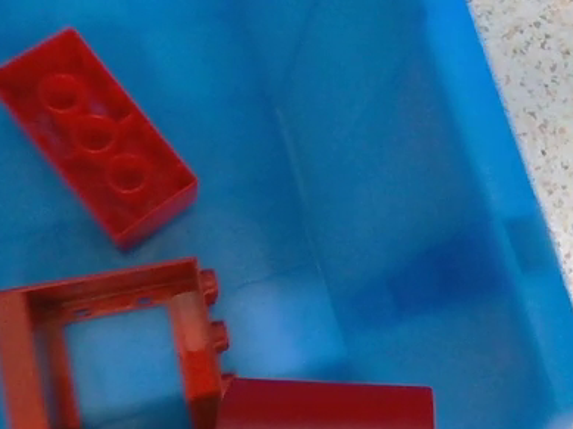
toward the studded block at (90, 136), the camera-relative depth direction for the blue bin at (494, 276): farther
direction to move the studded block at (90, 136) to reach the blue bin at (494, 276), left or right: right
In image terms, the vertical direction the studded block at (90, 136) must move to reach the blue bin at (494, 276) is down.
